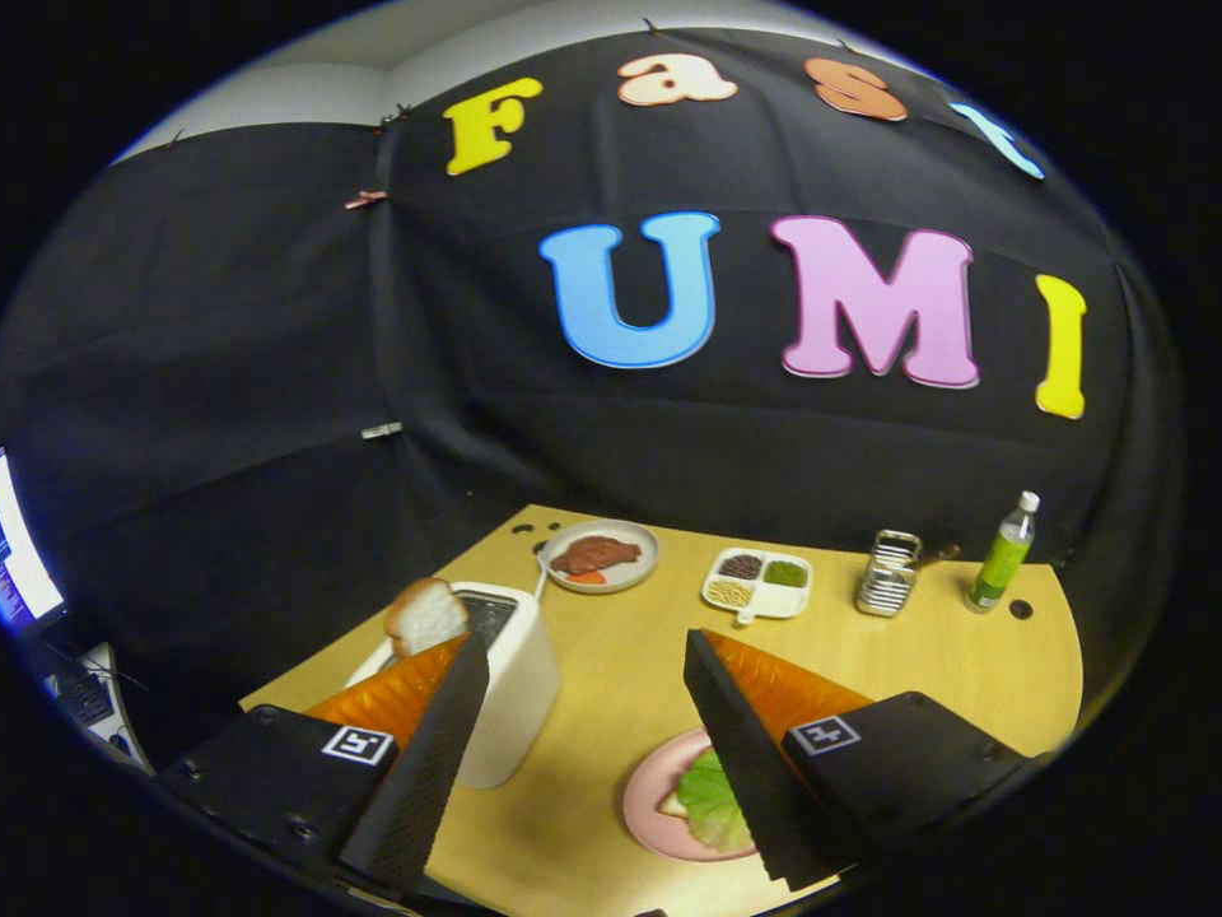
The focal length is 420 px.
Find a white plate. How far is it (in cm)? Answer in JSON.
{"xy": [624, 575], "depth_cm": 65.8}
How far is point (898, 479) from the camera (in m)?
0.588
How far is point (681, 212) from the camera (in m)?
0.557
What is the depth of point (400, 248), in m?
0.808
